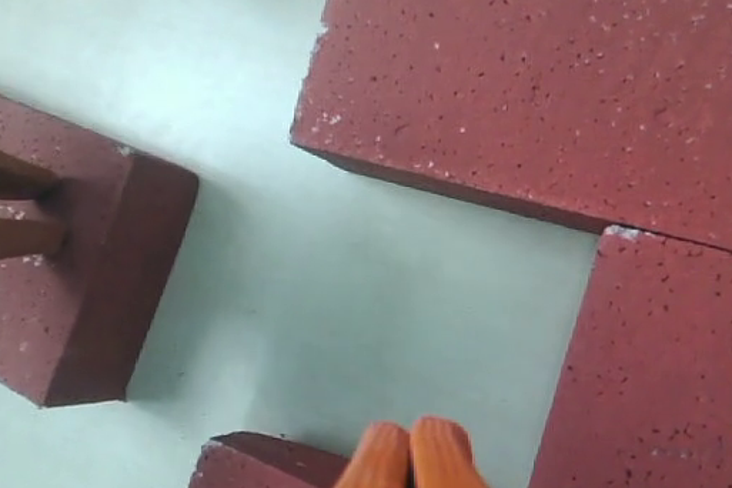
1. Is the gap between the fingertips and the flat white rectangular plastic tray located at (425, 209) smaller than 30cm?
no flat white rectangular plastic tray visible
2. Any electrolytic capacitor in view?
no
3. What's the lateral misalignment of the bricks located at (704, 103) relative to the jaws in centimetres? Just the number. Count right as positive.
+9.2
